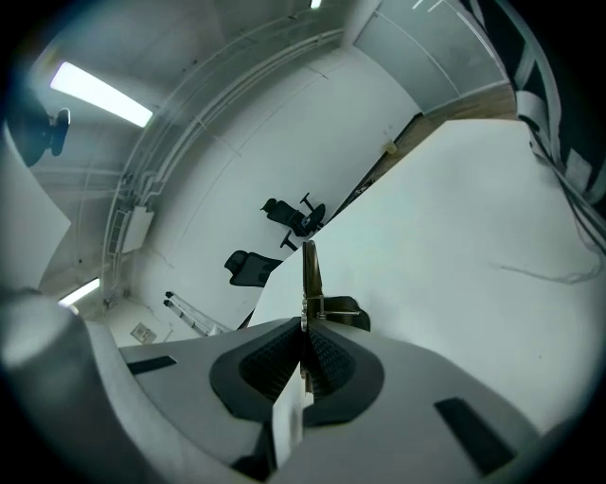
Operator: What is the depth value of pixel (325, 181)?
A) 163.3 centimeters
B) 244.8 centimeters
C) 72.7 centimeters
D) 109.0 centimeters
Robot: B) 244.8 centimeters
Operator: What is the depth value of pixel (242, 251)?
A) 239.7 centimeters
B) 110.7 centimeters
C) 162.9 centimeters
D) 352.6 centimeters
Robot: C) 162.9 centimeters
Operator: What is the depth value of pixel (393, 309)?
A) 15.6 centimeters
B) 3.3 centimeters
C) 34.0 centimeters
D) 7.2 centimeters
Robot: A) 15.6 centimeters
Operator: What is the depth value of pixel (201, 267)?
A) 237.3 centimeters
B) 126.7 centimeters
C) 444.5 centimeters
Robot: A) 237.3 centimeters
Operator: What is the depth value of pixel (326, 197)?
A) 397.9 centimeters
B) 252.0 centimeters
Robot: B) 252.0 centimeters
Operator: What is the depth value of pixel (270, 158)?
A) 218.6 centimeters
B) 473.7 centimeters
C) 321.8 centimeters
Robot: A) 218.6 centimeters
